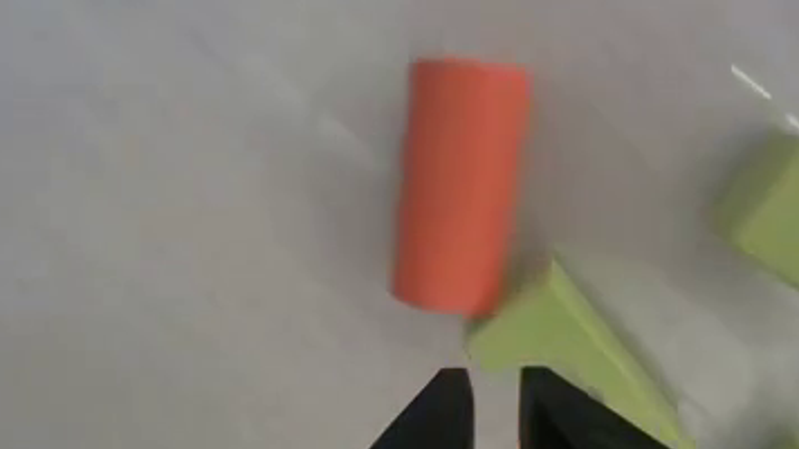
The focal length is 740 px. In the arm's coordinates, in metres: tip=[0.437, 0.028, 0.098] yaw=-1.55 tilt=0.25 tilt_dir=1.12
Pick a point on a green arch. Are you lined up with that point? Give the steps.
Green arch: pixel (577, 346)
Where the gripper would land: (550, 291)
Gap right in the image ≈ 0.007 m
Gap up in the image ≈ -0.013 m
Image right, in the arm's axes = (cos(yaw), sin(yaw)) = (cos(-1.55), sin(-1.55)) = (0.021, -1.000)
Image up, in the arm's axes = (-sin(yaw), cos(yaw)) = (1.000, 0.021)
Move = gap right × image right + gap up × image up = 0.007 × (0.021, -1.000) + (-0.013) × (1.000, 0.021) = (-0.013, -0.007) m
Target = tip + move = (0.437, 0.028) + (-0.013, -0.007) = (0.424, 0.021) m
Distance to move = √((-0.013)² + (-0.007)²) = 0.015 m
Lined up (within 0.02 m)? 0.015 < 0.02, so yes
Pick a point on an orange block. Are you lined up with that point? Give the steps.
Orange block: pixel (461, 218)
Where the gripper would land: (550, 291)
Gap right in the image ≈ -0.023 m
Gap up in the image ≈ 0.016 m
Image right, in the arm's axes = (cos(yaw), sin(yaw)) = (cos(-1.55), sin(-1.55)) = (0.021, -1.000)
Image up, in the arm's axes = (-sin(yaw), cos(yaw)) = (1.000, 0.021)
Move = gap right × image right + gap up × image up = -0.023 × (0.021, -1.000) + 0.016 × (1.000, 0.021) = (0.016, 0.023) m
Target = tip + move = (0.437, 0.028) + (0.016, 0.023) = (0.453, 0.051) m
Distance to move = √(0.016² + 0.023²) = 0.028 m
Lined up (within 0.02 m)? 0.028 ≥ 0.02, so no
